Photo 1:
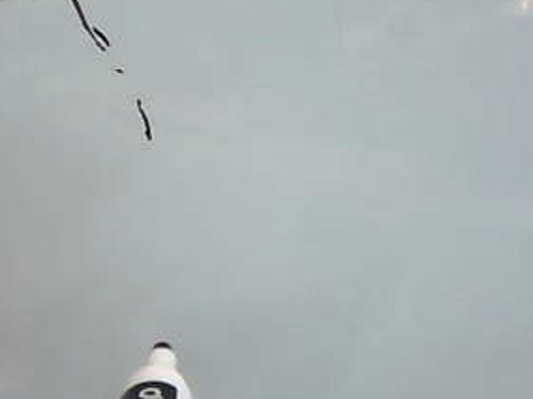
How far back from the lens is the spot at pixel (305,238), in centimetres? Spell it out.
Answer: thirty-four centimetres
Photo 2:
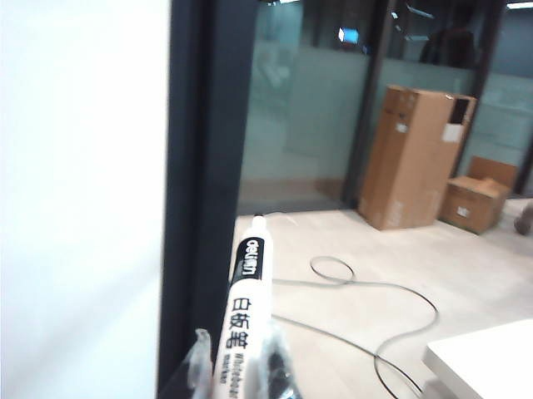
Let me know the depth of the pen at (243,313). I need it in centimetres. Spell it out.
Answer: eleven centimetres
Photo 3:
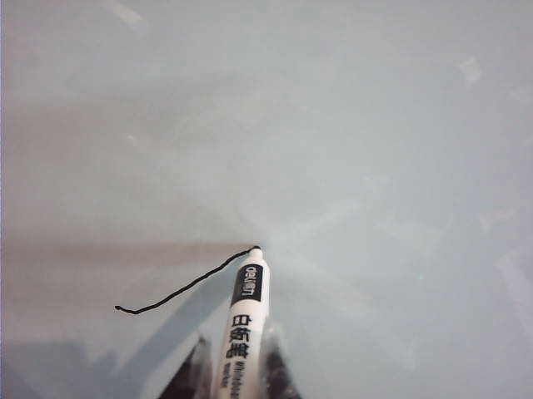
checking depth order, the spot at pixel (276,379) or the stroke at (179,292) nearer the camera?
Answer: the spot at pixel (276,379)
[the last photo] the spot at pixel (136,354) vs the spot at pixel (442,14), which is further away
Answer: the spot at pixel (136,354)
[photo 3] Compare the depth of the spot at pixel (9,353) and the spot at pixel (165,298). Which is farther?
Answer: the spot at pixel (9,353)
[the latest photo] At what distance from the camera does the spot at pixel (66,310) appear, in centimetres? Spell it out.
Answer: twenty-four centimetres
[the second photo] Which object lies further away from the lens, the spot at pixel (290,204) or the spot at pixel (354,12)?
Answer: the spot at pixel (290,204)
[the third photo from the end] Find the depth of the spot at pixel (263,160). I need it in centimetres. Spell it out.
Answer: thirty-three centimetres
